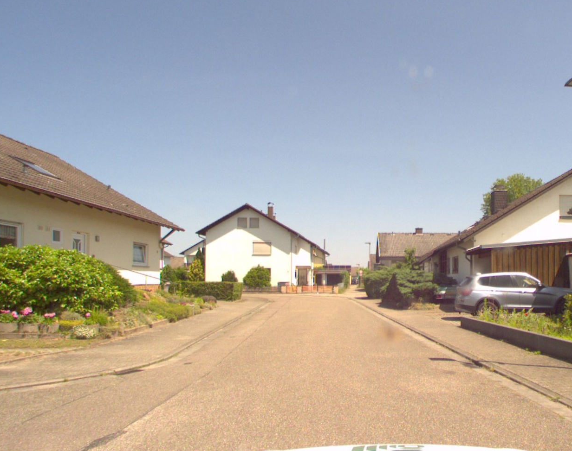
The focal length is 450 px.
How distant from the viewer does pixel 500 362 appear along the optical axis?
7.42m

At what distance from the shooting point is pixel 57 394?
6725 millimetres

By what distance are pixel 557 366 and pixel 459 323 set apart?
7.38 metres

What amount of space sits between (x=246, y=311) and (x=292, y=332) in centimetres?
1012

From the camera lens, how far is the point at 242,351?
9.86 meters

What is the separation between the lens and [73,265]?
43.9 feet

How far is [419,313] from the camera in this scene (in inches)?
733

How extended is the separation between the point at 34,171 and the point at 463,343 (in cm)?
1710

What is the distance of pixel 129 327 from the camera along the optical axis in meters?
13.4

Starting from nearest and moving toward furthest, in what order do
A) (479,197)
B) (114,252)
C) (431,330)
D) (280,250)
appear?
(431,330) → (114,252) → (280,250) → (479,197)

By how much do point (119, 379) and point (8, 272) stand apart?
6.41 meters

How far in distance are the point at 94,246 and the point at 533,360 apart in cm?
1771

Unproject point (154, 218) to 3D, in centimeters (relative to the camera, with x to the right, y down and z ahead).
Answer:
(-626, -22, 2485)

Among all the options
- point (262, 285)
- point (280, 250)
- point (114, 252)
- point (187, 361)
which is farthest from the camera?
point (280, 250)

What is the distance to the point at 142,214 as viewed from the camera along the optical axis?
2369 centimetres

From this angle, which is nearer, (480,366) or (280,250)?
(480,366)

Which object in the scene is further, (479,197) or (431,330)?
(479,197)

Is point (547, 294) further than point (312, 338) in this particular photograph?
Yes

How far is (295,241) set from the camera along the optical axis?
53237 mm

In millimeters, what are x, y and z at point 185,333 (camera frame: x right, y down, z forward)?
(-2716, 3094, 13437)

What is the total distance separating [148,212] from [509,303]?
1920 cm

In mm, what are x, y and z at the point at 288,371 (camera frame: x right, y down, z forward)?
(76, 2389, 7419)

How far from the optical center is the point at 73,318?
12.3 m
